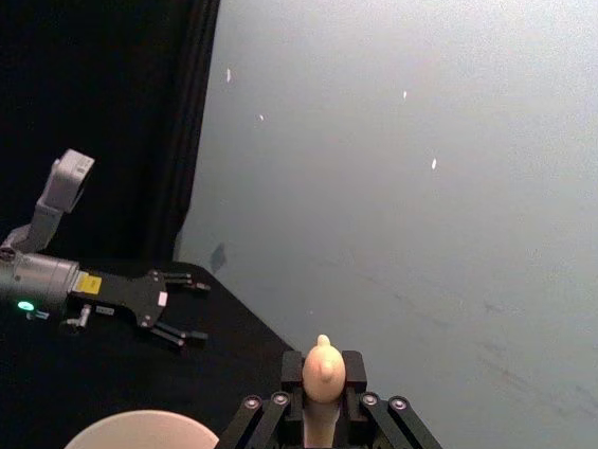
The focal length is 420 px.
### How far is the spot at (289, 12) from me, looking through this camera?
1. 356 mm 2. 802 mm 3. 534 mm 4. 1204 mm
2

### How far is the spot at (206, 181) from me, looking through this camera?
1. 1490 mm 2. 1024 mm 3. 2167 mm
2

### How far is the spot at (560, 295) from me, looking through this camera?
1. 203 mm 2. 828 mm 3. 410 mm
3

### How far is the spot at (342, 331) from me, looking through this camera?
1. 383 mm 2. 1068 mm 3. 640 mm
3

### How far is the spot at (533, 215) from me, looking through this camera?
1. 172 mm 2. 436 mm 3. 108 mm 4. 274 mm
2

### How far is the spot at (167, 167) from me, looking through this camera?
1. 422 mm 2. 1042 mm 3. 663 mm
2

